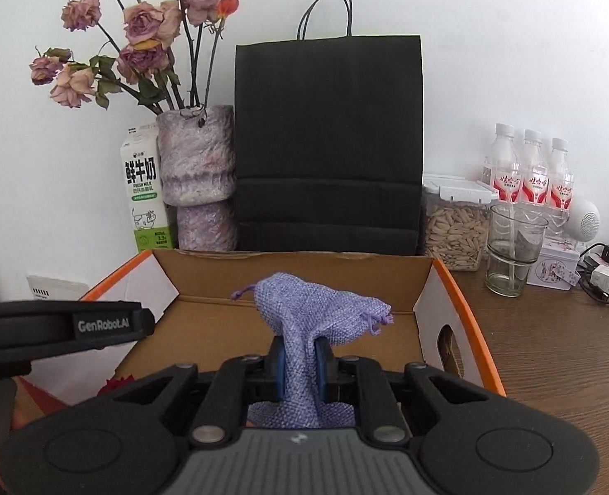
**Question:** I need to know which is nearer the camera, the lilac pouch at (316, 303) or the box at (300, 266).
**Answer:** That's the lilac pouch.

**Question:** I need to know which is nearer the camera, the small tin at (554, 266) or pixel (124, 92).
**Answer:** That's the small tin at (554, 266).

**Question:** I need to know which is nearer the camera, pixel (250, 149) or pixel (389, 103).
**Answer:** That's pixel (389, 103).

